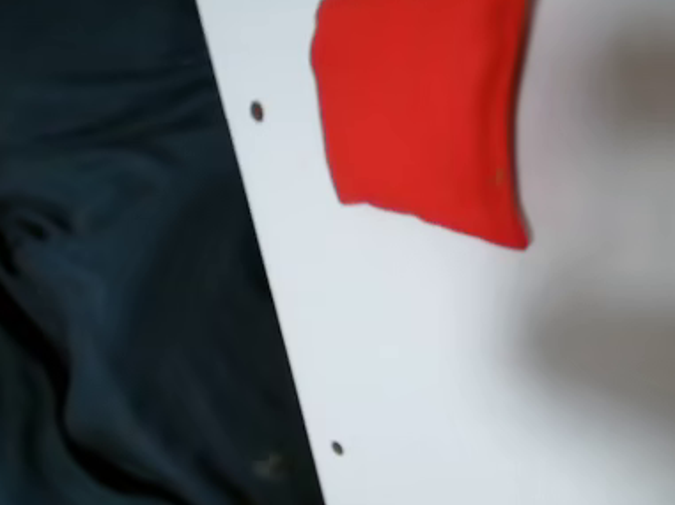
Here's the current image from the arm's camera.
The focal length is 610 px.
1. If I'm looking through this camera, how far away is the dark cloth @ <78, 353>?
401 mm
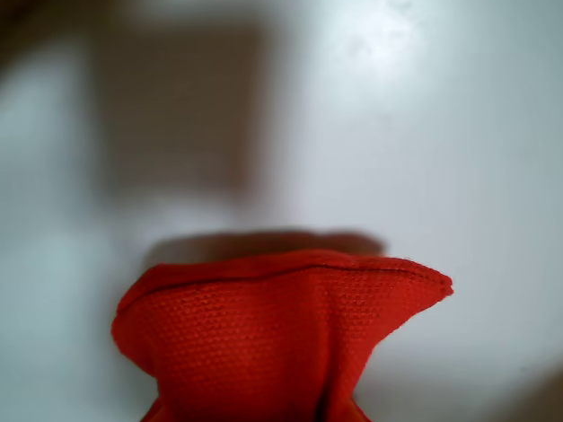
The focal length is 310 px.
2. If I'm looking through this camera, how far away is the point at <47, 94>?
85 mm
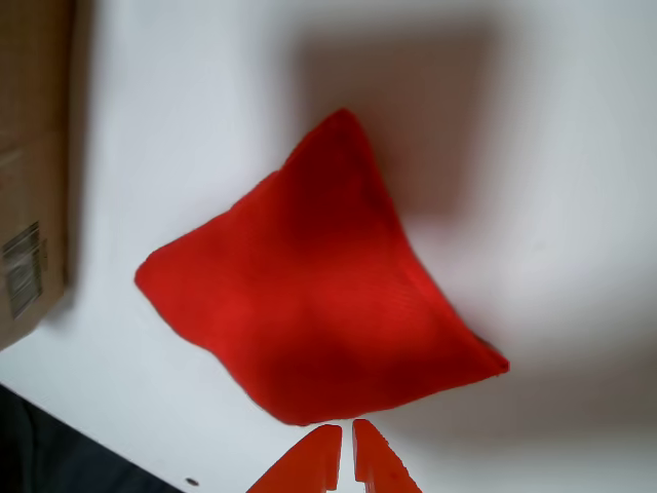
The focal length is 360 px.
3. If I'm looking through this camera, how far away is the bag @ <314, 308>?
113 mm
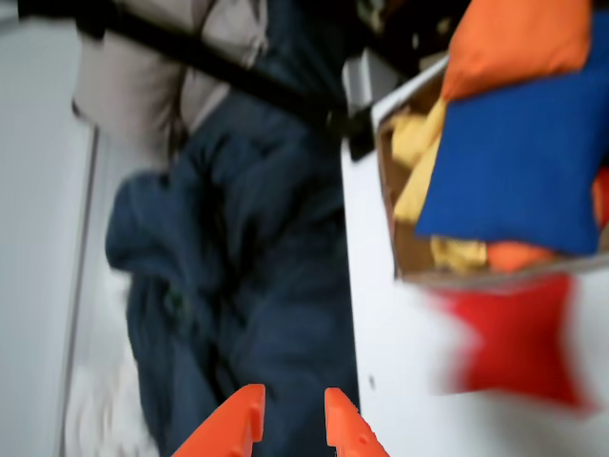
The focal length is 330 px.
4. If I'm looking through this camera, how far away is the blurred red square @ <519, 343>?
267 mm
